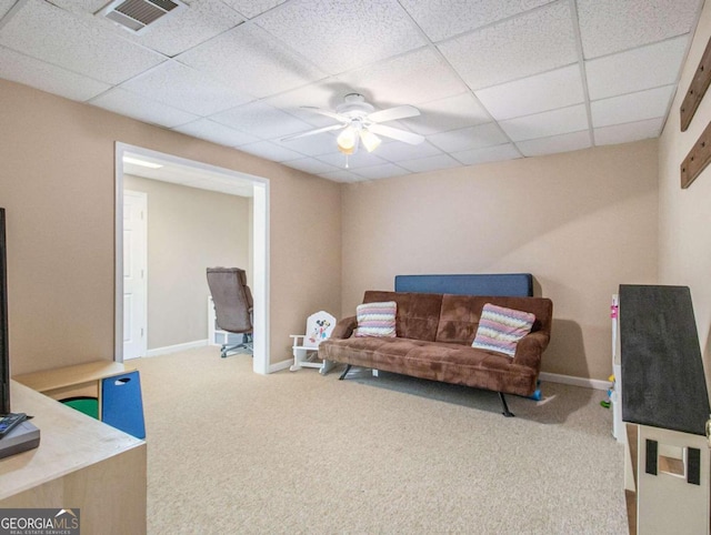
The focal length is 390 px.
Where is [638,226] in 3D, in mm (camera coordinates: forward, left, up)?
(3607, -2644, 379)

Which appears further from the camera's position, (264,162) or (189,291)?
(189,291)

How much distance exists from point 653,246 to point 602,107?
154 cm

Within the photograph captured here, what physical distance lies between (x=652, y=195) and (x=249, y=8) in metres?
3.72

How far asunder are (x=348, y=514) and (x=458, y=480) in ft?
2.21

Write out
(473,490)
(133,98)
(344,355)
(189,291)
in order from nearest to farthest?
1. (473,490)
2. (133,98)
3. (344,355)
4. (189,291)

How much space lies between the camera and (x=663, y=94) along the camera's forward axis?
2.61m

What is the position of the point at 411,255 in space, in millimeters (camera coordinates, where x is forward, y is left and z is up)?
(4934, -718, 149)

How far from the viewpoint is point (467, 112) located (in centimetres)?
293

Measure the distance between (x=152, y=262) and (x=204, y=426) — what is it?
3205 mm

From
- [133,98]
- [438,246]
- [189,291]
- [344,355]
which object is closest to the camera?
[133,98]

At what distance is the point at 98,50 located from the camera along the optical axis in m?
2.12

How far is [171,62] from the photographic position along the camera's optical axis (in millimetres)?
2248

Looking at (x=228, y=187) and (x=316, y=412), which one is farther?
(x=228, y=187)

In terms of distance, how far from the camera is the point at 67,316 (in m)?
2.73

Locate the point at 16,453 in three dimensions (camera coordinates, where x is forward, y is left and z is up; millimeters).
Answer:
(998, 878, -481)

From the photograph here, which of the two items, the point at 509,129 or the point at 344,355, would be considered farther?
the point at 344,355

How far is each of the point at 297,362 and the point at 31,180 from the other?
9.63 feet

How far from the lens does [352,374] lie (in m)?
4.29

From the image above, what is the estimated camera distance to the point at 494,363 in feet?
10.0

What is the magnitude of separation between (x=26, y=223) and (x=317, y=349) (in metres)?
2.86

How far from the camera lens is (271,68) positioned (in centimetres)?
229

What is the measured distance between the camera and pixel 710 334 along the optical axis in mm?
1649
